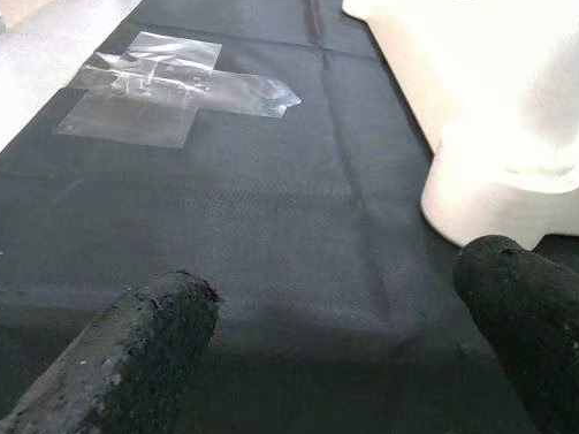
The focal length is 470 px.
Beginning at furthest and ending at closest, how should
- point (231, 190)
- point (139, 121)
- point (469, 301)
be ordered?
1. point (139, 121)
2. point (231, 190)
3. point (469, 301)

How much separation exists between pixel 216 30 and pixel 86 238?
0.795ft

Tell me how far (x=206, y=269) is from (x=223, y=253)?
0.01 m

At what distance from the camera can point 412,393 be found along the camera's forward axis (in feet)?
0.48

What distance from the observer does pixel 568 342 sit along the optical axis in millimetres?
64

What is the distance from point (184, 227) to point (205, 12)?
10.75 inches

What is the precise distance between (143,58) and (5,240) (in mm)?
172

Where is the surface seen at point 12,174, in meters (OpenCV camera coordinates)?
(-0.110, -0.017, 0.189)

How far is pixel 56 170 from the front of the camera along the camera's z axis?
0.20 metres

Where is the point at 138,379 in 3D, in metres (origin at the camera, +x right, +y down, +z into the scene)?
(-0.022, 0.024, 0.068)

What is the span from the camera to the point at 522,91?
15.5cm

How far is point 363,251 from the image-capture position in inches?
7.20

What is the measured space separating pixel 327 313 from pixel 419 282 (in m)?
0.04

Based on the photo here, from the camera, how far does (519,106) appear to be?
0.516 feet

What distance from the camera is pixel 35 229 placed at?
0.17m

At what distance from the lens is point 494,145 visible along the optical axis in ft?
0.54

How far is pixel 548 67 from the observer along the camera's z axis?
0.14 meters

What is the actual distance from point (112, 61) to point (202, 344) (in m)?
0.24

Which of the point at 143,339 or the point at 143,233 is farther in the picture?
the point at 143,233

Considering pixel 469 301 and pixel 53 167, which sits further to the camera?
pixel 53 167

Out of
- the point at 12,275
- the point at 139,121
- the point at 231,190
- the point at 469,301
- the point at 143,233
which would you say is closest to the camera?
the point at 469,301

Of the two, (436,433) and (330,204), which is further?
(330,204)

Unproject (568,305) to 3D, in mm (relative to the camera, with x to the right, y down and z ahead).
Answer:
(43, 14, 68)
